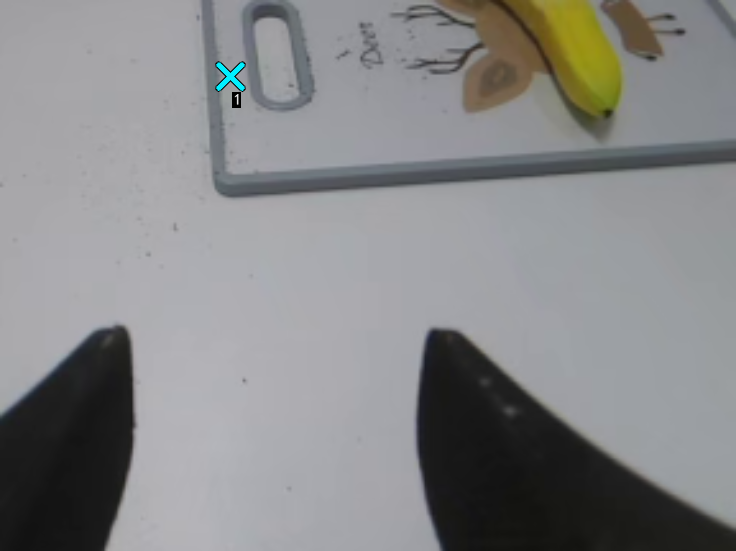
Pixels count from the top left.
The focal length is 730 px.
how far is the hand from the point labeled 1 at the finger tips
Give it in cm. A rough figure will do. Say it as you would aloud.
thirty-seven centimetres
